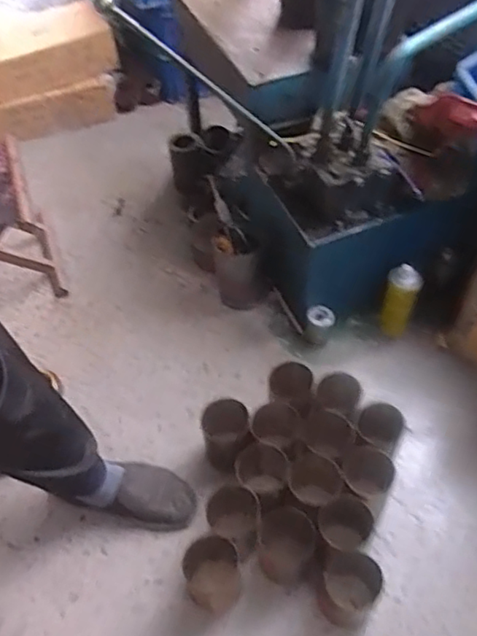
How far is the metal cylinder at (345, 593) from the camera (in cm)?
95.4
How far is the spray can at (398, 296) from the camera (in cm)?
127.2
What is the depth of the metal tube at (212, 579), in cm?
96.8
